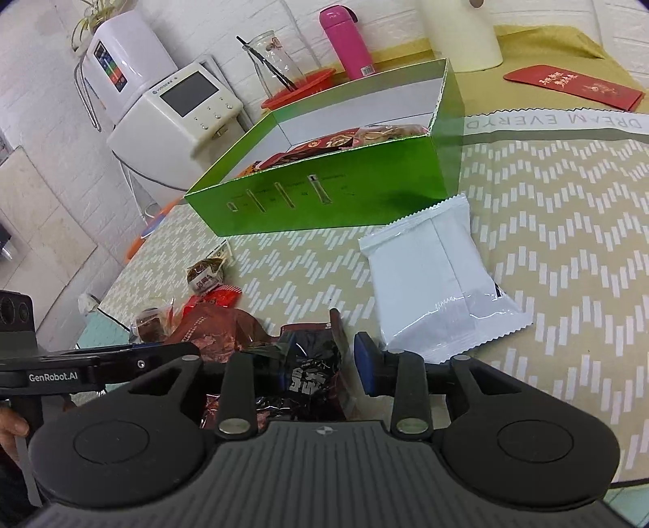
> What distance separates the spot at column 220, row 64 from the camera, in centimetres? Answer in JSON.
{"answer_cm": 71.7}
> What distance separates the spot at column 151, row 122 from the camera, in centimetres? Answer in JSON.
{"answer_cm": 66.4}
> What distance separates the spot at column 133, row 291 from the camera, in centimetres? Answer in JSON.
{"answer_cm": 40.0}
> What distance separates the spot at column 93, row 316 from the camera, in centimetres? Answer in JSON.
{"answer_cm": 44.3}
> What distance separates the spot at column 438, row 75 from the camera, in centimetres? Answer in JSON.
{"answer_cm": 28.9}
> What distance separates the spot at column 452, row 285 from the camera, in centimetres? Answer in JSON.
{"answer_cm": 13.7}
